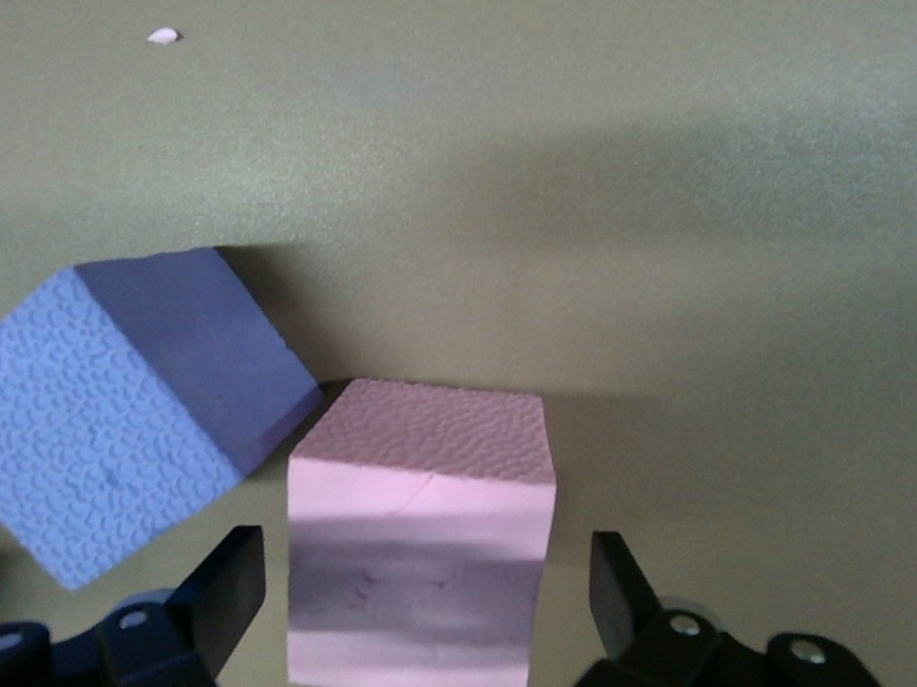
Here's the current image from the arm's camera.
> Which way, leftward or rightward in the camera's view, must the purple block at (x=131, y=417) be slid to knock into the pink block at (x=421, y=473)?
rightward
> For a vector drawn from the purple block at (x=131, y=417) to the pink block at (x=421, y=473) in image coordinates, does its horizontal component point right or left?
right
